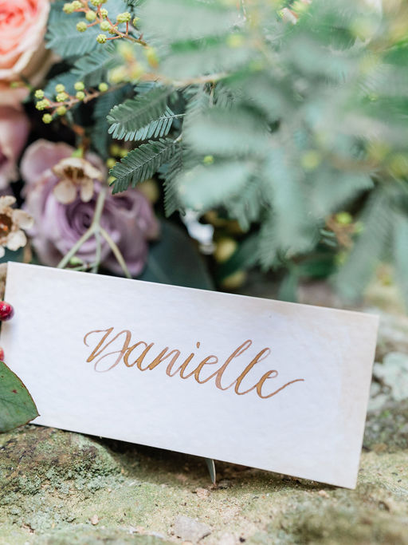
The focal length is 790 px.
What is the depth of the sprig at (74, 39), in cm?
30.7
